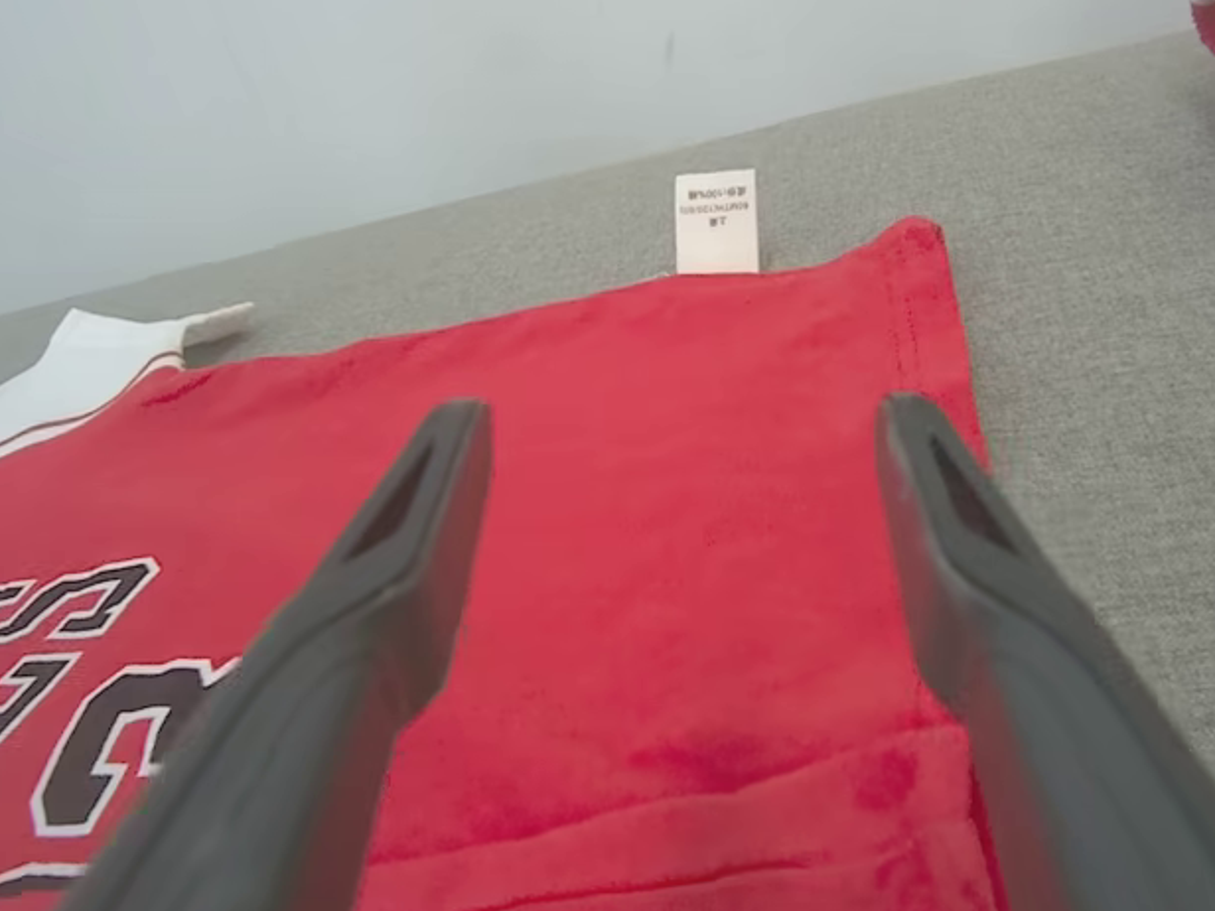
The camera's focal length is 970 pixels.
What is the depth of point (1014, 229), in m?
0.288
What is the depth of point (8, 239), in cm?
71.4
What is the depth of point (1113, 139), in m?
0.321
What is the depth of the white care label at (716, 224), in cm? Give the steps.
Real span ≈ 3.1 cm
Edge pixels: (716, 172), (716, 273)
Span in the image = 273 − 172 = 101 px
Depth = focal length × real span ÷ span in the image = 970 × 3.1 ÷ 101 = 29.8 cm
